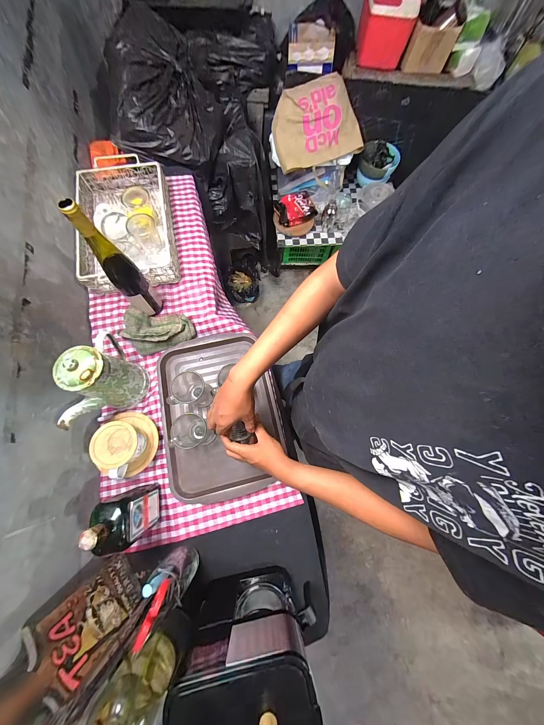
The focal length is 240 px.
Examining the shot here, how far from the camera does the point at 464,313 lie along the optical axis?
17.4 centimetres

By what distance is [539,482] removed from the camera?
0.15 meters

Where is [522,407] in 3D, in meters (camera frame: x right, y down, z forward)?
(0.159, 0.028, 0.151)

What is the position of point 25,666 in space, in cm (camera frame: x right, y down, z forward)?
(-38.1, 47.0, 36.9)

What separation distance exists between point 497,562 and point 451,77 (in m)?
2.01

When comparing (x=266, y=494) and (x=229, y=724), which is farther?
(x=266, y=494)

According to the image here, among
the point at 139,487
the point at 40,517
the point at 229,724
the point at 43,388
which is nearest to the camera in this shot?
the point at 229,724

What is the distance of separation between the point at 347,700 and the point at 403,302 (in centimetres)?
166.9

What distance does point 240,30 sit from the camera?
41.94 inches

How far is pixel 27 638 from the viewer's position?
0.37 meters

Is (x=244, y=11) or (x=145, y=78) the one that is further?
(x=244, y=11)

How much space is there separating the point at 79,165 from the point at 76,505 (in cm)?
108.0

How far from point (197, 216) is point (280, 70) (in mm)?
1089

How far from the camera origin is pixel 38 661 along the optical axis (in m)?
0.37

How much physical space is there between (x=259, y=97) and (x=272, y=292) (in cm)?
97.1

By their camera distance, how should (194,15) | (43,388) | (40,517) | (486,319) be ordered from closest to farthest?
1. (486,319)
2. (40,517)
3. (43,388)
4. (194,15)

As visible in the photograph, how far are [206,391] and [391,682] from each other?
153.3 cm

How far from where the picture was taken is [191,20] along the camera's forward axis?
100.9cm

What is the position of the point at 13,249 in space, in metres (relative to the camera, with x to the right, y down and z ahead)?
(-0.546, -0.240, 0.505)

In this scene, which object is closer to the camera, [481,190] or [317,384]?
[481,190]

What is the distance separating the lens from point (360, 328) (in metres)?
0.28

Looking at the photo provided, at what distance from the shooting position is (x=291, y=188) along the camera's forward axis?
1332mm

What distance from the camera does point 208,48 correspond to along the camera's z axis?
102.9 centimetres
